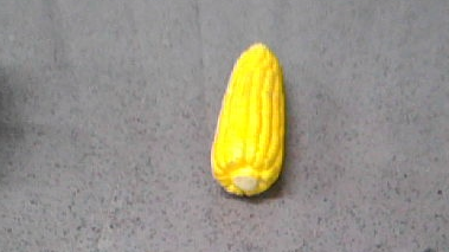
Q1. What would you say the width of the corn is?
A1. 0.051 meters

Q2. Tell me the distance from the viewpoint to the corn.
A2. 0.419 meters

